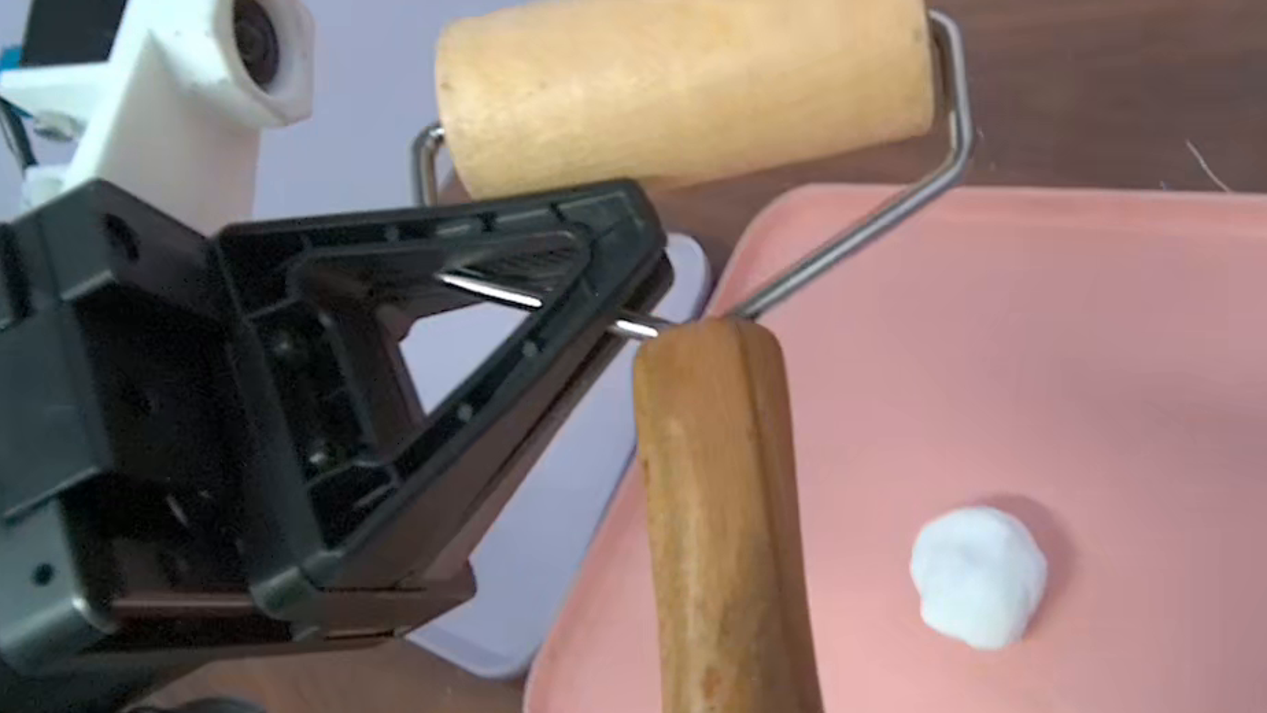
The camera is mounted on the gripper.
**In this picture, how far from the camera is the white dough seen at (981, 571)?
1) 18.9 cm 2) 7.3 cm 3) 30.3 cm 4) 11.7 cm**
3

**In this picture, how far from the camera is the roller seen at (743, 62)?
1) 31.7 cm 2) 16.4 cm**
2

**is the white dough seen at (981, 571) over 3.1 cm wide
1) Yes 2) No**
1

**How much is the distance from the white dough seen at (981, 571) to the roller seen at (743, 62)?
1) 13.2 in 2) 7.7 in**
2

